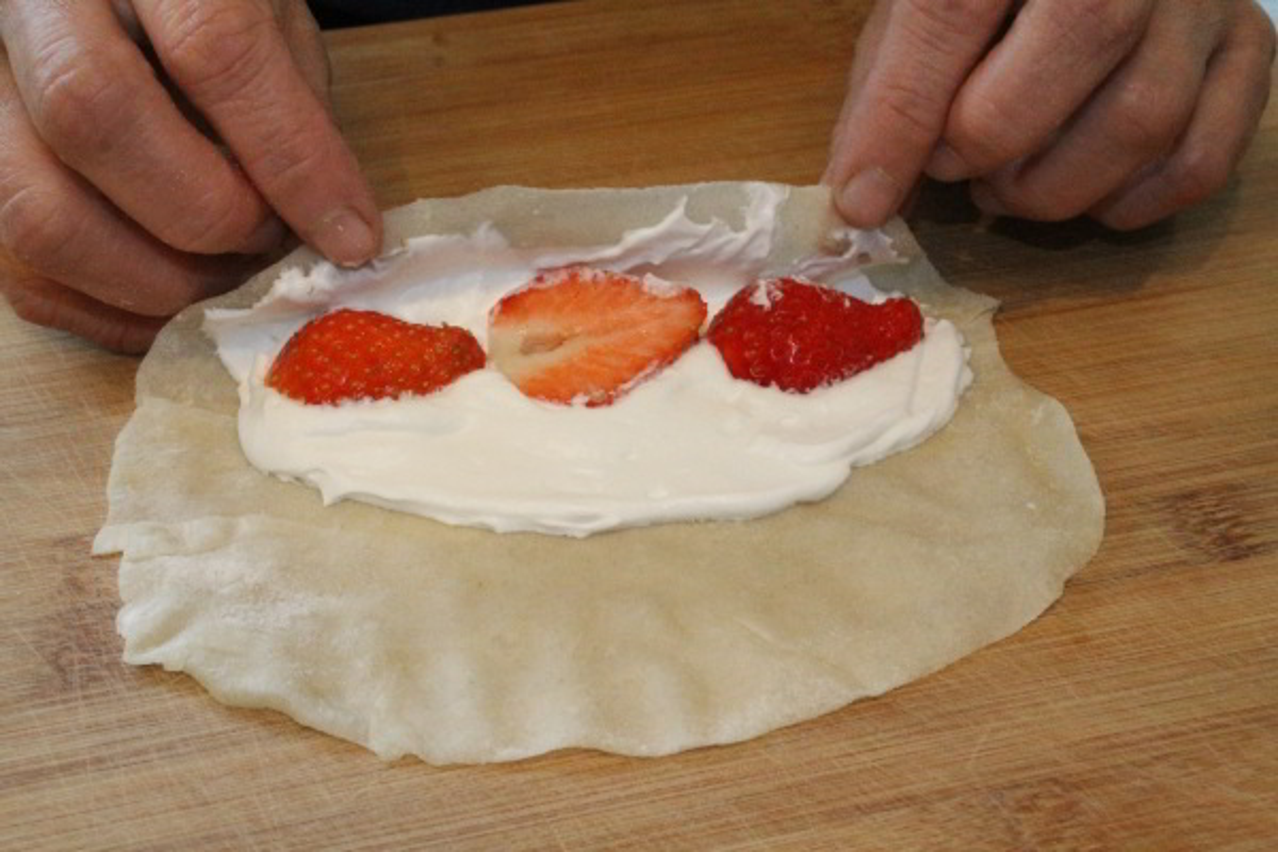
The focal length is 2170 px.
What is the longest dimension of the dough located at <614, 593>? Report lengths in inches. 7.3
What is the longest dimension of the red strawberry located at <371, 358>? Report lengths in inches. 1.7
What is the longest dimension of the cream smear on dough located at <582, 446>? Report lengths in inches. 5.7
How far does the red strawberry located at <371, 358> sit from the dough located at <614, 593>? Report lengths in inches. 2.8
